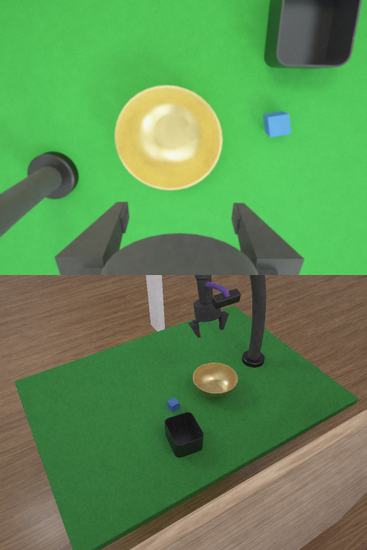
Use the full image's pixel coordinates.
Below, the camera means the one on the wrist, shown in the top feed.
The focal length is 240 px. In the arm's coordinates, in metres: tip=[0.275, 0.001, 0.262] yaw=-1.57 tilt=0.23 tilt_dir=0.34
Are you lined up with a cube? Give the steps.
Cube: pixel (277, 124)
Going straight down, the gripper lands at: (193, 129)
Error right in the image: about 0.132 m
Error up in the image: about 0.018 m
Image right, in the arm's axes = (cos(yaw), sin(yaw)) = (cos(-1.57), sin(-1.57)) = (0.001, -1.000)
Image up, in the arm's axes = (-sin(yaw), cos(yaw)) = (1.000, 0.001)
Move = error right * image right + error up * image up = 0.132 * (0.001, -1.000) + 0.018 * (1.000, 0.001) = (0.018, -0.132) m
New position = tip + move = (0.275, 0.001) + (0.018, -0.132) = (0.293, -0.131) m
Length of the move = sqrt(0.018^2 + (-0.132)^2) = 0.133 m
Lined up (within 0.02 m)? 0.133 >= 0.02, so no
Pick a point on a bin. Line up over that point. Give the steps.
Bin: pixel (311, 33)
Going straight down, the gripper lands at: (193, 129)
Error right in the image: about 0.176 m
Error up in the image: about 0.155 m
Image right, in the arm's axes = (cos(yaw), sin(yaw)) = (cos(-1.57), sin(-1.57)) = (0.001, -1.000)
Image up, in the arm's axes = (-sin(yaw), cos(yaw)) = (1.000, 0.001)
Move = error right * image right + error up * image up = 0.176 * (0.001, -1.000) + 0.155 * (1.000, 0.001) = (0.155, -0.176) m
New position = tip + move = (0.275, 0.001) + (0.155, -0.176) = (0.430, -0.175) m
Length of the move = sqrt(0.155^2 + (-0.176)^2) = 0.235 m
Lined up before moving (within 0.02 m)? 0.235 >= 0.02, so no
